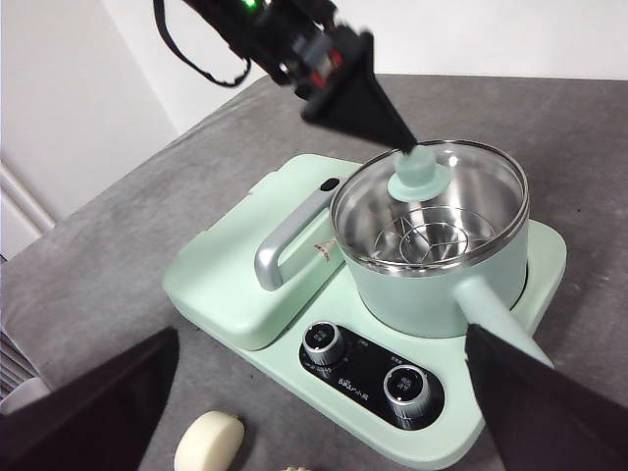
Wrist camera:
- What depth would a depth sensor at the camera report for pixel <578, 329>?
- 39.5 cm
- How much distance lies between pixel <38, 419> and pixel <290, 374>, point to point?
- 32.2 cm
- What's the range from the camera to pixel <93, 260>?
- 71.6 cm
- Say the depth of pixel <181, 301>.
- 46.2 cm
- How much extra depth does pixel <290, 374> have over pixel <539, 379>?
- 29.5 cm
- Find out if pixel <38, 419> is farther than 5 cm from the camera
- yes
